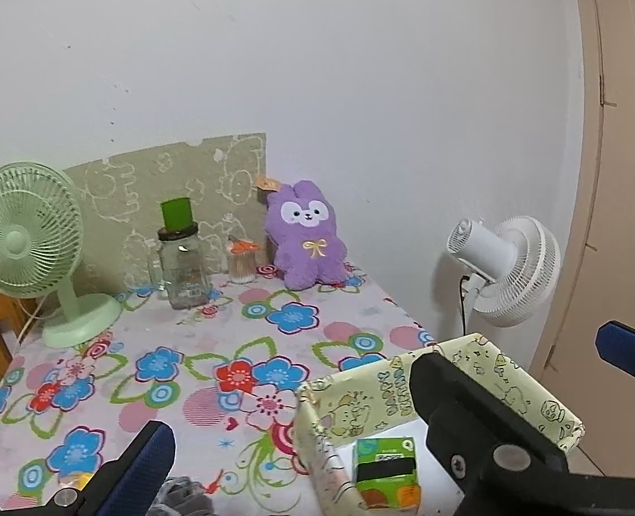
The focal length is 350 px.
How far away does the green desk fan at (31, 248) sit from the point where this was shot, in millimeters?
372 millimeters or so.
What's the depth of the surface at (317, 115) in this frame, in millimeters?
Looks like 687 millimeters.
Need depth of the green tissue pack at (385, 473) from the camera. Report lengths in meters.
Close to 0.239 meters.
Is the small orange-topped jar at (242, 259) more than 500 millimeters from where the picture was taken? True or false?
True.
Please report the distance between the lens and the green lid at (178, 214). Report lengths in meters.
0.539 meters or so.
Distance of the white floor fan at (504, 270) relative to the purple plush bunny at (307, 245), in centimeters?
I'd say 47.1 centimeters.
